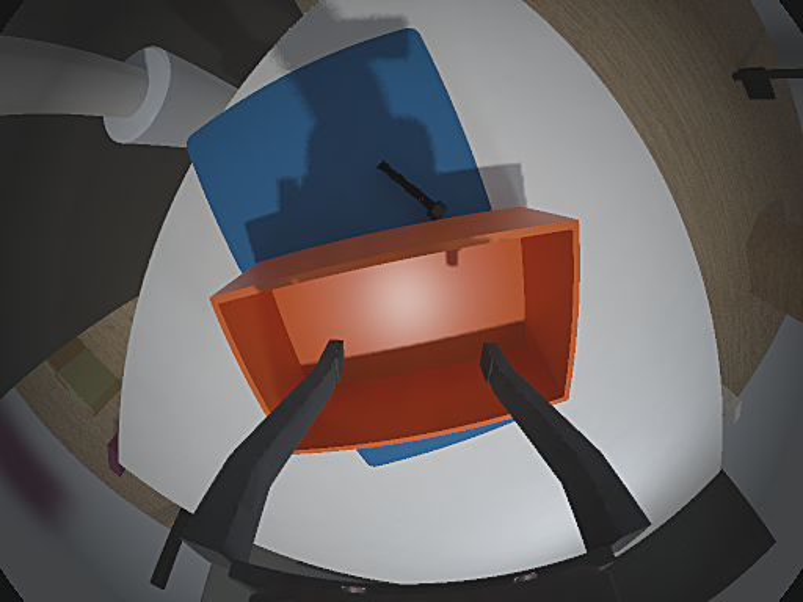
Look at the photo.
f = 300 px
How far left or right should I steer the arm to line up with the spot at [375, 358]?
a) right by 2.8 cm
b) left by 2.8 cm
b)
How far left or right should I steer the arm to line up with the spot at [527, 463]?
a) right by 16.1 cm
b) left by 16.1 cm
a)
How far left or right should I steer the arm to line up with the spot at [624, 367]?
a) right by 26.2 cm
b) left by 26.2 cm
a)
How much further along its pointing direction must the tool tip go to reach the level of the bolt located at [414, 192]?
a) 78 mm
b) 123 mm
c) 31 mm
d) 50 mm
a)
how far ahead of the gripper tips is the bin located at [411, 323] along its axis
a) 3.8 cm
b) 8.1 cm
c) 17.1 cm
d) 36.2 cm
b)
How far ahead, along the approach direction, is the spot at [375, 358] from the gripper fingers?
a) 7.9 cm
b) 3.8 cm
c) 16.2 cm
a)
